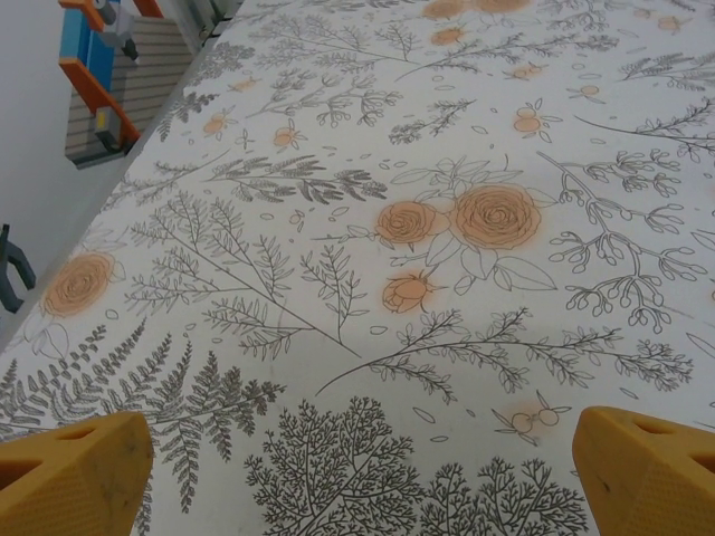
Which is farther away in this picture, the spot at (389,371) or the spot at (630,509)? spot at (389,371)
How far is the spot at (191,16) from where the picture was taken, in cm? 43.7
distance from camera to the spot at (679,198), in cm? 18.8
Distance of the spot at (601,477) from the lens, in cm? 8.4
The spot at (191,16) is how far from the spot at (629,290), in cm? 46.1
